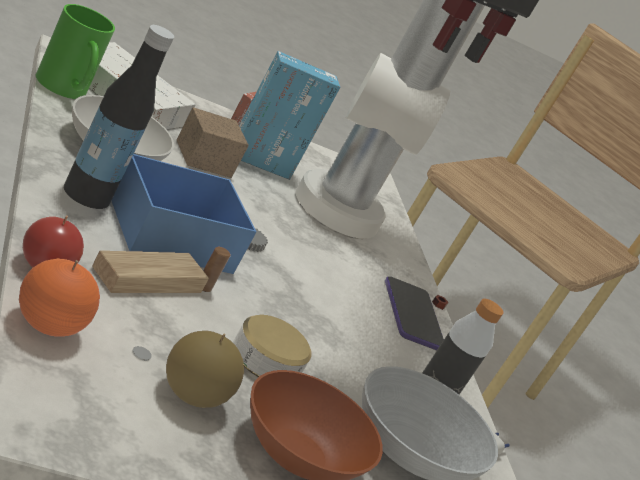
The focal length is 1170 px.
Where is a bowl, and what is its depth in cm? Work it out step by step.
Location: (427, 425)
Endpoints: (364, 386), (488, 469)
Apparent size = sqrt((488 - 364)^2 + (469 - 386)^2) = 149 px
Actual size ≈ 16.2 cm
Depth = focal length * actual size / apparent size = 1170 * 16.2 / 149 = 127.2 cm
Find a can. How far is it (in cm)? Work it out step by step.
Location: (271, 345)
Endpoints: (239, 331), (304, 368)
Apparent size = sqrt((304 - 239)^2 + (368 - 331)^2) = 75 px
Actual size ≈ 8.2 cm
Depth = focal length * actual size / apparent size = 1170 * 8.2 / 75 = 127.9 cm
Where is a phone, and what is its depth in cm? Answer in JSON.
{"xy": [414, 313], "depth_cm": 157.5}
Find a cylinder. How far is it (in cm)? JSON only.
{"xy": [215, 267], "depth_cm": 136.1}
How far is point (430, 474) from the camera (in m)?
1.224
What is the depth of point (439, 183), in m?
2.599
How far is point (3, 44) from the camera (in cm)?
321.5
